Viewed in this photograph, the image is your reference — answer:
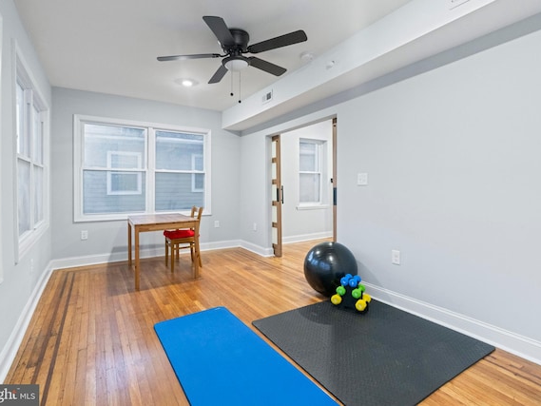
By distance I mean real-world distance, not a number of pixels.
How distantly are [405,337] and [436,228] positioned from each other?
0.91 m

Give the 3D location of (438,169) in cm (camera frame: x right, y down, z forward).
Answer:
(140, -28, 238)

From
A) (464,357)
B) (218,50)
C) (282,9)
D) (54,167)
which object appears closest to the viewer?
(464,357)

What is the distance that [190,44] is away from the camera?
289 cm

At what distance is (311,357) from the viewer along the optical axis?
75.2 inches

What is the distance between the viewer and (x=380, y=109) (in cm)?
285

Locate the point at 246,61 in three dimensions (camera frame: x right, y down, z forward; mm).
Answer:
(-214, -1295, 2670)

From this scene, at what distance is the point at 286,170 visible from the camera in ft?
19.4

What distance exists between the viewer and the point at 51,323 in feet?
8.09

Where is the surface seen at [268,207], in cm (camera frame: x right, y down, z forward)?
(-3, 8, 489)

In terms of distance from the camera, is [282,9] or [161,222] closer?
[282,9]

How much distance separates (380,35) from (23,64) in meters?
2.97

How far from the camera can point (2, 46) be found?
6.13ft

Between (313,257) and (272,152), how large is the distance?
2441 mm

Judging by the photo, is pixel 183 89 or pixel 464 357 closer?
pixel 464 357

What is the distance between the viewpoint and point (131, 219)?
3876mm

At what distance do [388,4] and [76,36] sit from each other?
9.09ft

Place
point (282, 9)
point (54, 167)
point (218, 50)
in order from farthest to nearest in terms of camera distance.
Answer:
point (54, 167), point (218, 50), point (282, 9)

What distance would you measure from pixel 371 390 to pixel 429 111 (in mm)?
2151

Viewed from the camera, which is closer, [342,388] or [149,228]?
[342,388]

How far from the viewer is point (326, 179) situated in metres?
6.48

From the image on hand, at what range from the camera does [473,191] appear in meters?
2.17

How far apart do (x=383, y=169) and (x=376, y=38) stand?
3.79ft
